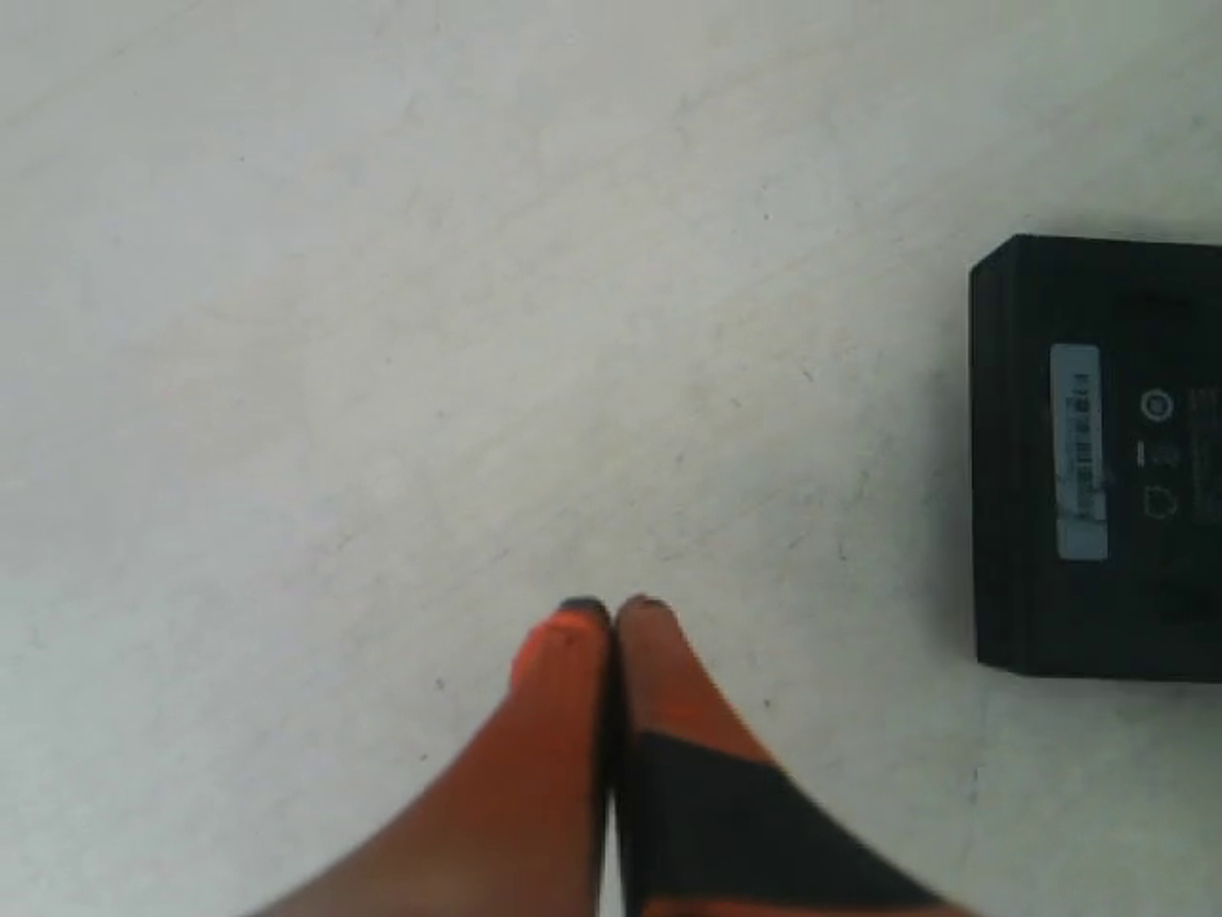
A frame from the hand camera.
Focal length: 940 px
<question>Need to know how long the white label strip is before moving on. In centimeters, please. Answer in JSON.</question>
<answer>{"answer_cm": 3.9}</answer>
